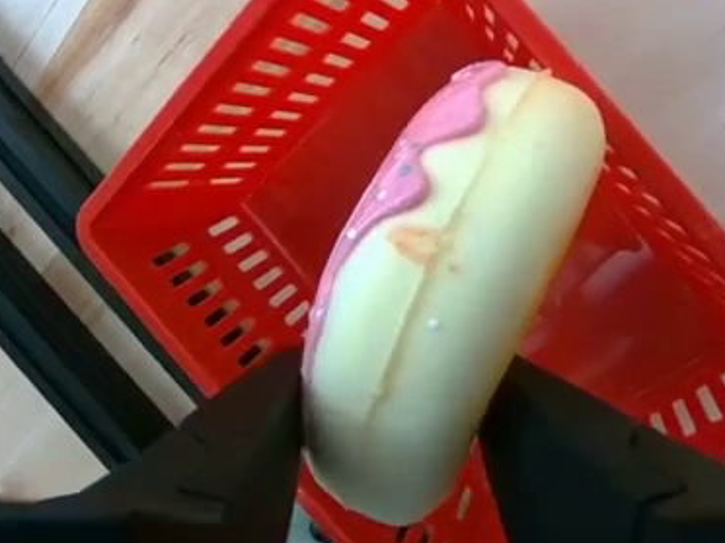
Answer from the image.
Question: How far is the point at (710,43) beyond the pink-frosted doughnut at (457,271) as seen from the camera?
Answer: 7.6 centimetres

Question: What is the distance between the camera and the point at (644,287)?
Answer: 17.3 centimetres

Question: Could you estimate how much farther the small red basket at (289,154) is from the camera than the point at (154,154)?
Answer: 5.1 centimetres

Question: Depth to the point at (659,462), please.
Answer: 6.7 centimetres

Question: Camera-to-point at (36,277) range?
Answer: 23.7 centimetres

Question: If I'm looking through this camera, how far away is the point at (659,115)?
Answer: 16.3 centimetres

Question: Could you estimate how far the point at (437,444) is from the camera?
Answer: 8.5 centimetres

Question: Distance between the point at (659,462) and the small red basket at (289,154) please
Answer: 14.6 centimetres

